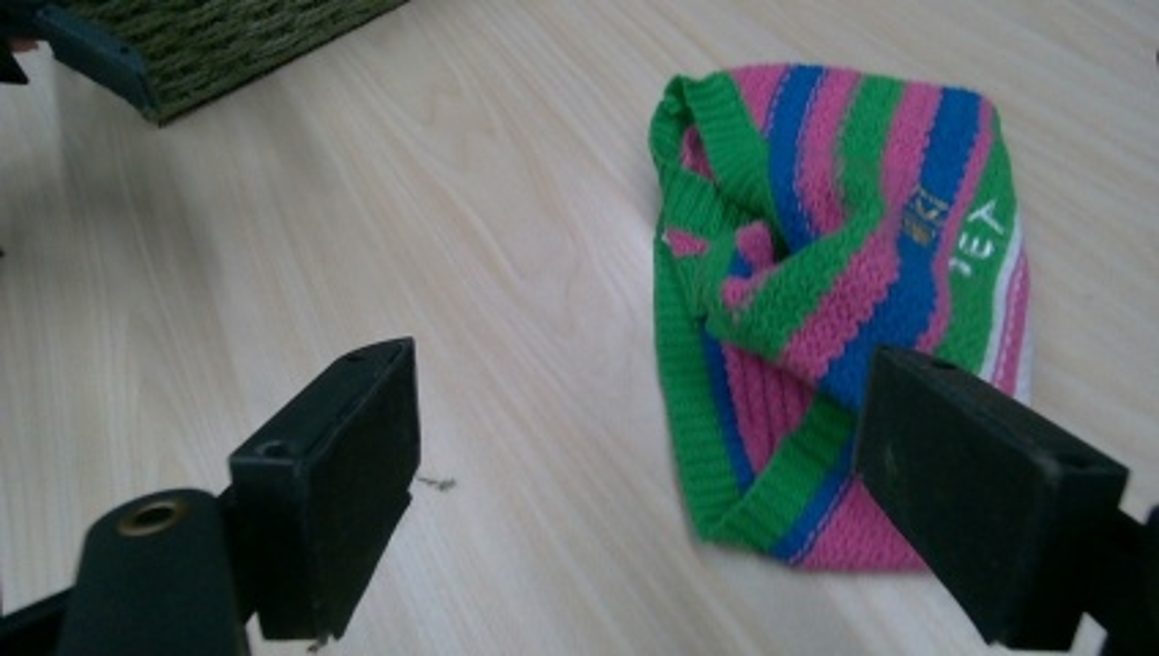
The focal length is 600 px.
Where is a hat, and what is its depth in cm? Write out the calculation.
Position in the image: (848, 274)
Opposite edges: (654, 322), (1025, 312)
Span in pixels = sqrt((1025 - 654)^2 + (322 - 312)^2) = 371 px
Actual span ≈ 12.2 cm
Distance = focal length * actual span / span in pixels = 600 * 12.2 / 371 = 19.7 cm
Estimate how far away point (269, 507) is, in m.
0.06
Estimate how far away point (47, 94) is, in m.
0.38
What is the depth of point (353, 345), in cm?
24.8
